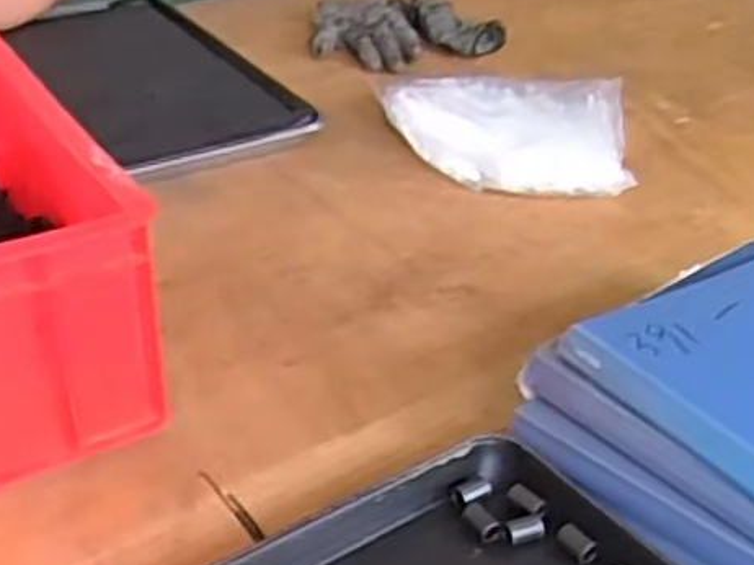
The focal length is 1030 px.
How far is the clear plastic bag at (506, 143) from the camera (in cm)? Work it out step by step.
Edges: (384, 117), (623, 117)
True size ≈ 21.6 cm
Apparent size = 623 - 384 = 239 px
Depth = focal length × true size / apparent size = 1030 × 21.6 / 239 = 93.1 cm
